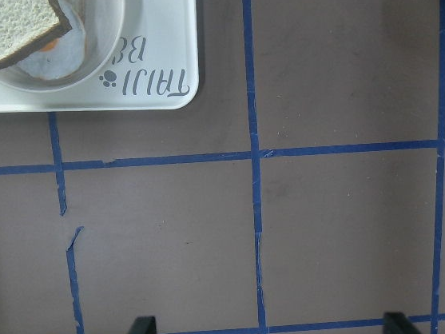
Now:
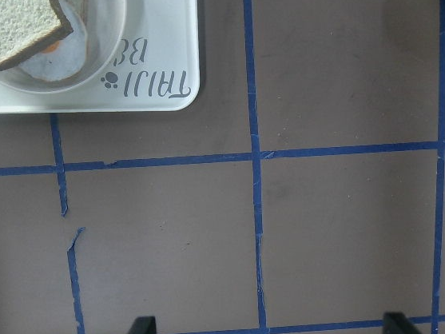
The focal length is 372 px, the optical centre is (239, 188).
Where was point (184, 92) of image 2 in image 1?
[183, 90]
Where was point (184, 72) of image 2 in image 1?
[183, 70]
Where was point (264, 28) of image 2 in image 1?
[264, 26]
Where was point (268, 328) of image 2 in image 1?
[267, 327]
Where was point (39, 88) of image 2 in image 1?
[37, 86]
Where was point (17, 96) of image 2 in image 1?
[16, 95]
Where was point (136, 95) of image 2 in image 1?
[134, 94]
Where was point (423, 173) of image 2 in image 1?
[423, 172]
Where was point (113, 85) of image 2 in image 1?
[111, 83]
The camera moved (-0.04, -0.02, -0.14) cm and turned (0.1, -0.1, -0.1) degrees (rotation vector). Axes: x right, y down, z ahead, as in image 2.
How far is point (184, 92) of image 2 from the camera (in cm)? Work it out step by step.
Match in image 1: (183, 90)
Lens distortion: small
With the camera's turn undone = (183, 90) rotated by (-0.1, 0.1, 0.1) degrees = (184, 91)
Shift in y = 91 - 92 = -1 px, too small to triangulate
Estimated depth ~ 44.9 cm
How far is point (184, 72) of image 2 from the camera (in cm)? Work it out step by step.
Match in image 1: (183, 70)
Lens distortion: small
With the camera's turn undone = (183, 70) rotated by (-0.1, 0.1, 0.1) degrees = (184, 71)
Shift in y = 71 - 72 = -1 px, too small to triangulate
Estimated depth ~ 44.6 cm
